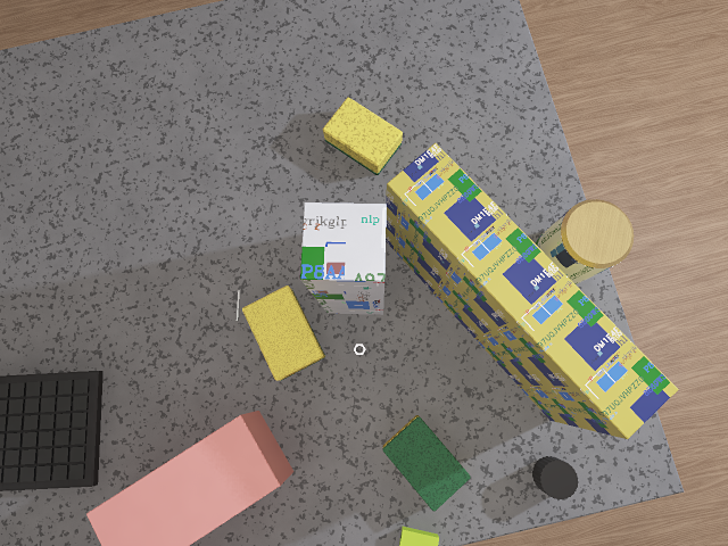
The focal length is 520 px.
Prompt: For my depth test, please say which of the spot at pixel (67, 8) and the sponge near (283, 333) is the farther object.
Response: the spot at pixel (67, 8)

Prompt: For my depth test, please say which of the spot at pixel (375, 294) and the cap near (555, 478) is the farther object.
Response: the cap near (555, 478)

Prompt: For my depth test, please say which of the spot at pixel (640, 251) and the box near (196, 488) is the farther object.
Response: the spot at pixel (640, 251)

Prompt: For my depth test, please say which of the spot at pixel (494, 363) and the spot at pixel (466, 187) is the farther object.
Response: the spot at pixel (494, 363)

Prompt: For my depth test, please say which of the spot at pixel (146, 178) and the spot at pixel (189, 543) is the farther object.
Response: the spot at pixel (146, 178)

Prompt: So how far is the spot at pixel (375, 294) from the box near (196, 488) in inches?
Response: 10.6 inches

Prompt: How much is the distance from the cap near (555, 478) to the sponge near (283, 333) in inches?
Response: 13.3 inches

